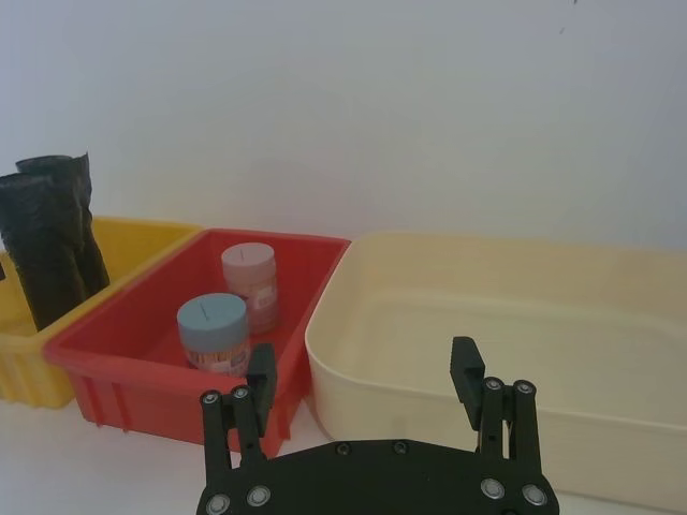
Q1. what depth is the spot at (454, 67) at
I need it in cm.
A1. 41.7cm

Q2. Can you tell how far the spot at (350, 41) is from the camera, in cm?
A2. 43.4cm

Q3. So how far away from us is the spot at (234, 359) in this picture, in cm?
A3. 34.5cm

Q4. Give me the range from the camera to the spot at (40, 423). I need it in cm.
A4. 33.3cm

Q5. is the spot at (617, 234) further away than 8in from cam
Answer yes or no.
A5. Yes

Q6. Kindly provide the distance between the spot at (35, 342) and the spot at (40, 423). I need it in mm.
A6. 77mm

